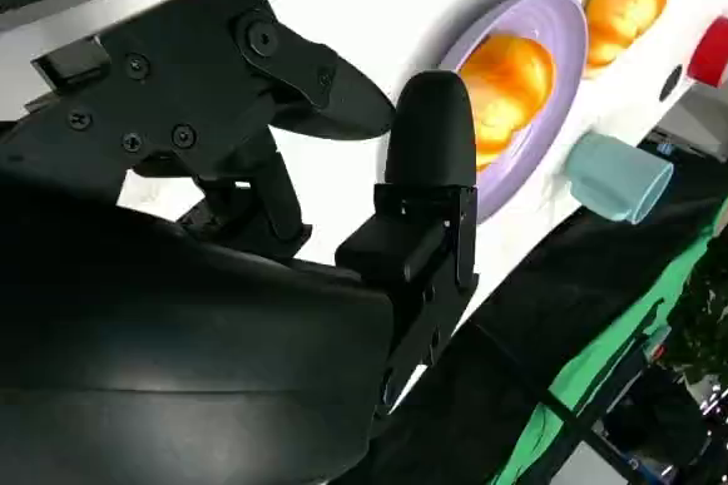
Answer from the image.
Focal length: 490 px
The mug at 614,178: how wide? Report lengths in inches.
My estimate is 4in.
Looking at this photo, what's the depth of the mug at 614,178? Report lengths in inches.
Roughly 21in.
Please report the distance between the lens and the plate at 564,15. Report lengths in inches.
14in or so.
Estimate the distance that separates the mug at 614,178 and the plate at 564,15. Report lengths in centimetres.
Looks like 23cm.
